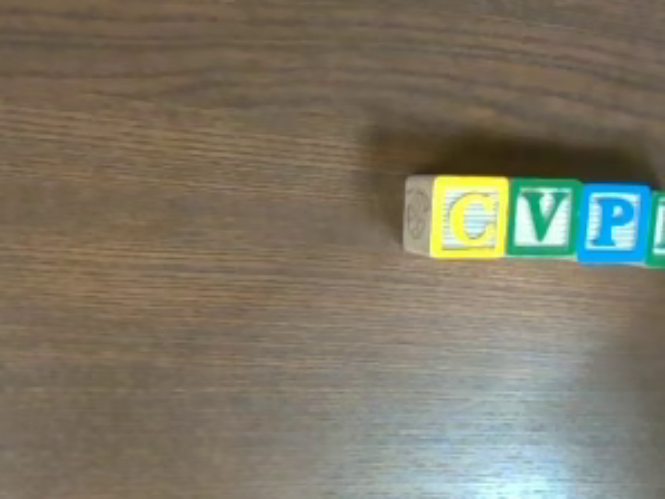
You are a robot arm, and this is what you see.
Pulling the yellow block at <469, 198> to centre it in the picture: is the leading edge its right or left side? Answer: left
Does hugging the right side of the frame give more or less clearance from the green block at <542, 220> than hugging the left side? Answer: less
